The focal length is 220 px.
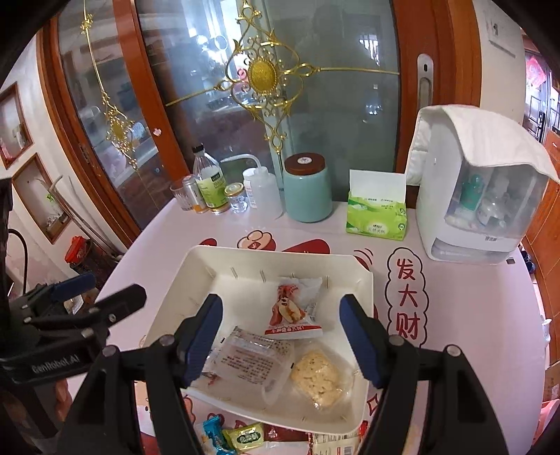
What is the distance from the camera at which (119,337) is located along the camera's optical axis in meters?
0.347

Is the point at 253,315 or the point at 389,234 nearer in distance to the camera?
the point at 253,315

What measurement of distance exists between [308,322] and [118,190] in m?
1.155

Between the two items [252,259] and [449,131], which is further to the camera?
[252,259]

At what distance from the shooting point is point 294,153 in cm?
50.2

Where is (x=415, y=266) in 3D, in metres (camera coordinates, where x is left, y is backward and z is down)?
(-0.265, -0.358, 0.051)

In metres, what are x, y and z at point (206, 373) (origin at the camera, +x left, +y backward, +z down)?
(0.117, -0.275, 0.209)

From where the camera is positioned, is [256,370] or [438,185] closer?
[256,370]

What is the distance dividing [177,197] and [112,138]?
0.479 metres

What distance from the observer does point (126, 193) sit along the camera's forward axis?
882mm

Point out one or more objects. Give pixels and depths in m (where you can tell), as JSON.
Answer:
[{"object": "clear printed pack", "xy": [252, 361]}, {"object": "red-and-white snack pack", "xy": [294, 308], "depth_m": 0.298}, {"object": "blue wrapper", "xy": [214, 434]}, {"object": "white bin", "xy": [196, 266], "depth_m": 0.379}, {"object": "yellow crumbly cake pack", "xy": [317, 376], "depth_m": 0.240}]

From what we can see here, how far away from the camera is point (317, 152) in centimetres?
48.6

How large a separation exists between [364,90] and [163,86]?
0.517 meters

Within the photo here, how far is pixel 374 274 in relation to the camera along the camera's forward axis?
0.368 meters

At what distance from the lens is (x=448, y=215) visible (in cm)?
27.2

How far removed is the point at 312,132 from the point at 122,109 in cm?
69.2

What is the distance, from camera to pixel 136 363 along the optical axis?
0.061 meters

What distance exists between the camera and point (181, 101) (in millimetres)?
443
